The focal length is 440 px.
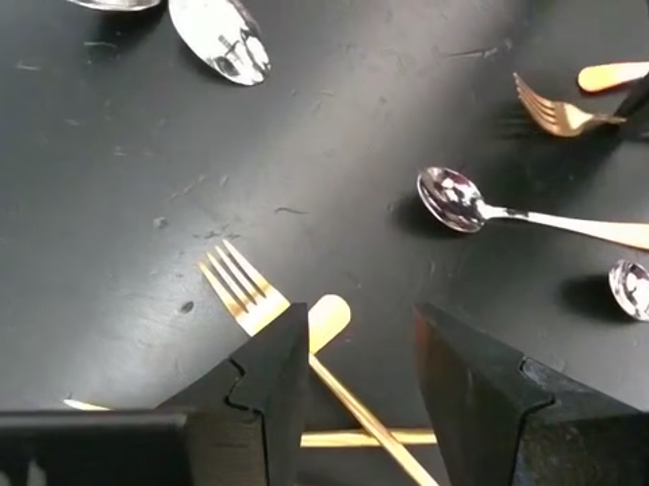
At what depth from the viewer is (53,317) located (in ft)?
0.655

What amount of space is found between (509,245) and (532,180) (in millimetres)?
48

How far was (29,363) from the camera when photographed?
0.192 metres

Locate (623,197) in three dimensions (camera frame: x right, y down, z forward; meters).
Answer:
(0.192, -0.029, 0.279)

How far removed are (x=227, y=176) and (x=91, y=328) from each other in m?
0.101

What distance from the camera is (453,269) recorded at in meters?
0.243

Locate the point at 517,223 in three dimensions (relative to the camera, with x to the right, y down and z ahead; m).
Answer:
(0.114, -0.012, 0.260)

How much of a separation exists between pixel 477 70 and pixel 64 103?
24.9 cm

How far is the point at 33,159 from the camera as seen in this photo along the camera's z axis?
21.9 centimetres

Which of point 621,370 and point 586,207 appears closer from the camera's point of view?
point 621,370

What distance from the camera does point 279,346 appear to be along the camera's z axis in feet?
0.257

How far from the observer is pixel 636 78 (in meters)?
0.303

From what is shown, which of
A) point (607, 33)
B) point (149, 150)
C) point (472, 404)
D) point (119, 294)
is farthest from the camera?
point (607, 33)

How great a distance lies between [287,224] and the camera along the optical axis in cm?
23.4

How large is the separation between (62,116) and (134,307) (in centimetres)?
11.0

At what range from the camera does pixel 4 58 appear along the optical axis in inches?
9.12

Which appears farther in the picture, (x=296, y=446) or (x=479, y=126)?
(x=479, y=126)

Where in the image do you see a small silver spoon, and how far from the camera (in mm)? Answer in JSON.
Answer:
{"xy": [534, 215], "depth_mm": 263}
